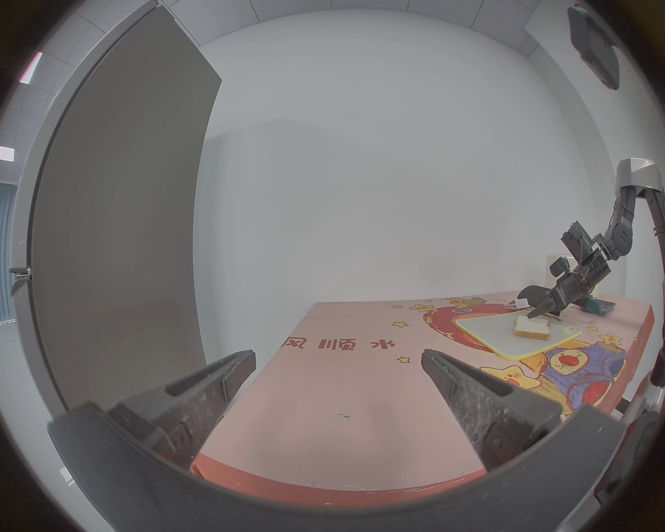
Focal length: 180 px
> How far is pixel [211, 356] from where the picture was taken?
Approximately 67.5 cm.
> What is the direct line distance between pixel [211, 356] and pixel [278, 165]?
Approximately 86.6 cm.
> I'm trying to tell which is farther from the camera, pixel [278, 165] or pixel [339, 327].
Pixel [278, 165].
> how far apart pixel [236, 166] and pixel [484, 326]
Approximately 96.7 cm.
